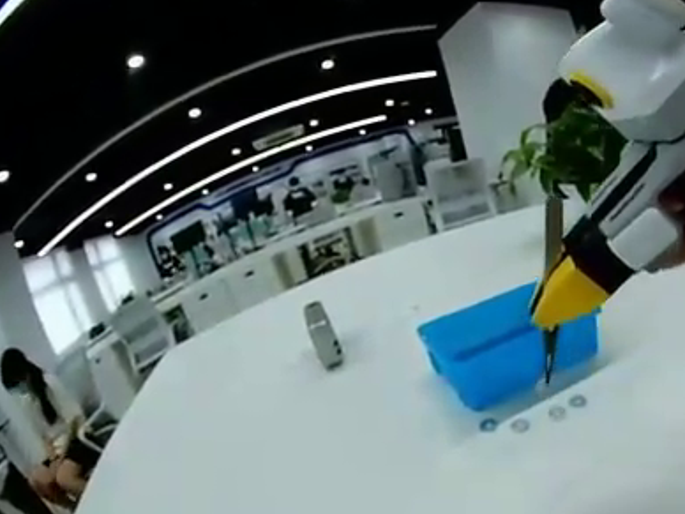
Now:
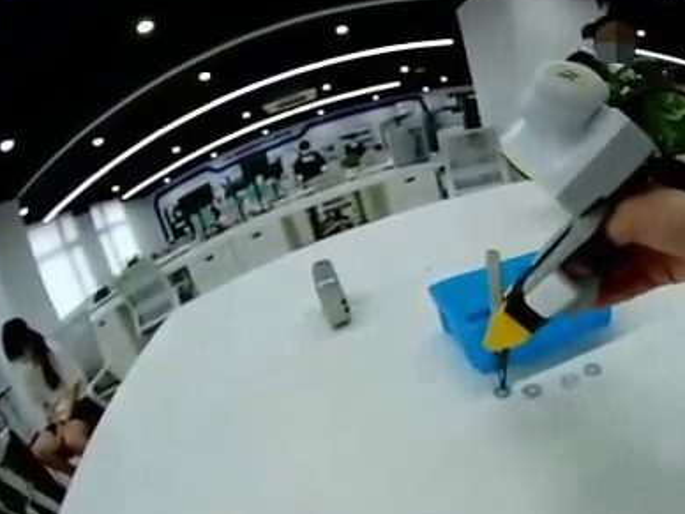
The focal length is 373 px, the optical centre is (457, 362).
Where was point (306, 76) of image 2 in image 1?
[294, 112]
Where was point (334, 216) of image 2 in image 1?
[325, 253]
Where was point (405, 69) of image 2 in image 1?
[390, 103]
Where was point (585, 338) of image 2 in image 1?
[571, 371]
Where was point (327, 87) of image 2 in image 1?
[314, 122]
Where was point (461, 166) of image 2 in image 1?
[448, 200]
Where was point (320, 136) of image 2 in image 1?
[309, 172]
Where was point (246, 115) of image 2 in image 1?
[236, 152]
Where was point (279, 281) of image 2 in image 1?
[274, 319]
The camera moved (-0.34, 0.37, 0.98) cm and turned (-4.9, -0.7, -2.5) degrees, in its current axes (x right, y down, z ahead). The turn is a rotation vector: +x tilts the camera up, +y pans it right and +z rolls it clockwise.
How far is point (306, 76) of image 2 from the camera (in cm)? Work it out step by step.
In image 1: (294, 112)
Lens distortion: too large to triangulate
Depth by eye ≈ 364.1 cm
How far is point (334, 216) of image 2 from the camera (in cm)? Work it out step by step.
In image 1: (325, 253)
Lens distortion: too large to triangulate
Depth by eye ≈ 428.1 cm
